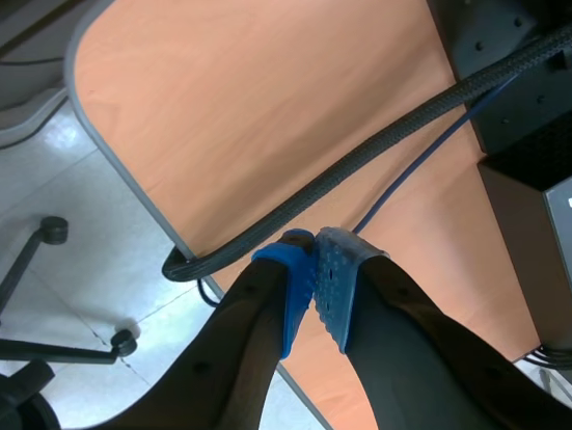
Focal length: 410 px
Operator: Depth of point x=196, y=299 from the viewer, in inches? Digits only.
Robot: 42.9
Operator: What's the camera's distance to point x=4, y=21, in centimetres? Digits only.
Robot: 39.8
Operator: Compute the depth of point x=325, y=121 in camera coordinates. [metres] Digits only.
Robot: 0.292
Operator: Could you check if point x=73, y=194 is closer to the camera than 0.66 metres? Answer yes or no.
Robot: No
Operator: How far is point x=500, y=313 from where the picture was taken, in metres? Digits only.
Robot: 0.376
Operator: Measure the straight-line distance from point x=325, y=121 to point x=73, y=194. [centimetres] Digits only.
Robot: 83.6
